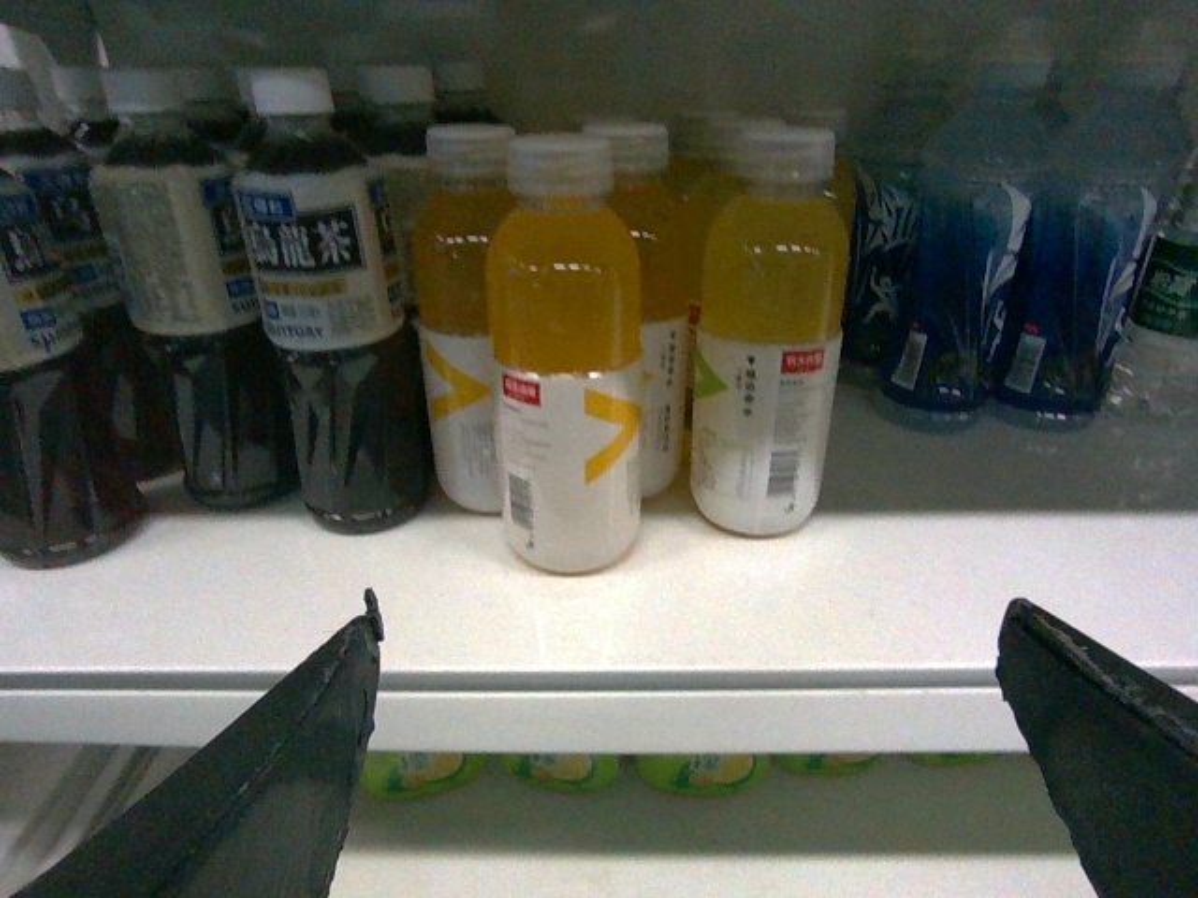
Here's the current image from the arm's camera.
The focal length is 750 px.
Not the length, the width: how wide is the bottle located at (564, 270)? 5.8 cm
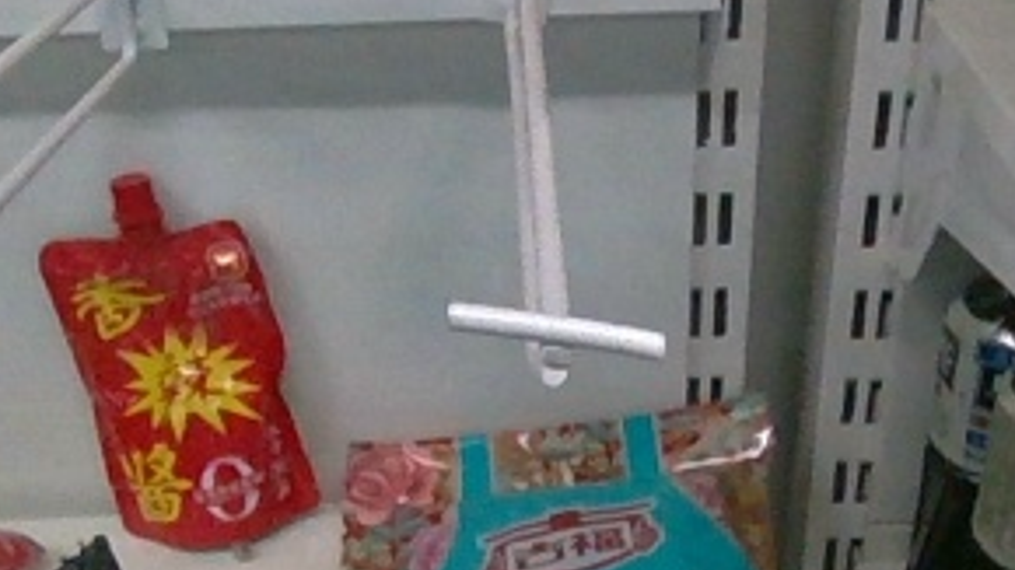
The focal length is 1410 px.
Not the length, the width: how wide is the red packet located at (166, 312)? 8.7 cm
